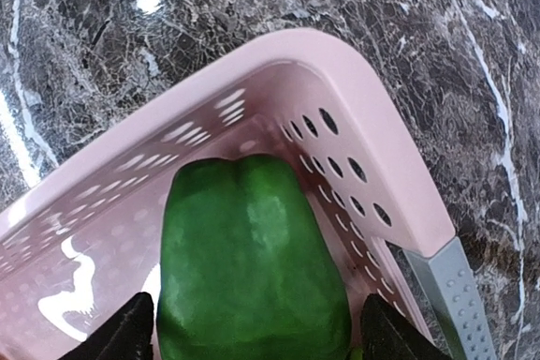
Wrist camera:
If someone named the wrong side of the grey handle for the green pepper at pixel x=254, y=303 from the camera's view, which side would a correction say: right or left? left
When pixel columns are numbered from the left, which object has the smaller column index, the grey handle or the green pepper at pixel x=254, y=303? the green pepper
